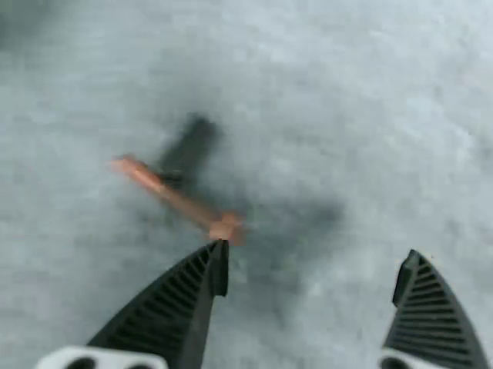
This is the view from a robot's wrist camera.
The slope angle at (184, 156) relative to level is 5°.
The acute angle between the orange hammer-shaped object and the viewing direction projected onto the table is 55°.
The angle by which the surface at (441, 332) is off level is 49°.
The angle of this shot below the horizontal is 66°.
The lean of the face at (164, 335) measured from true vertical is 39°.
